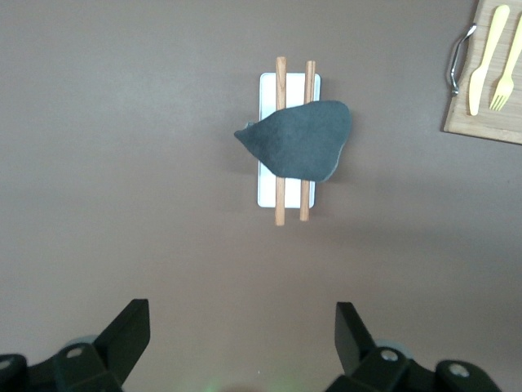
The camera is 23.5 inches above the table.
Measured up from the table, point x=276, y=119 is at 5.5 inches.
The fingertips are 17.6 inches off the table.
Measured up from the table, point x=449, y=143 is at 0.0 inches.
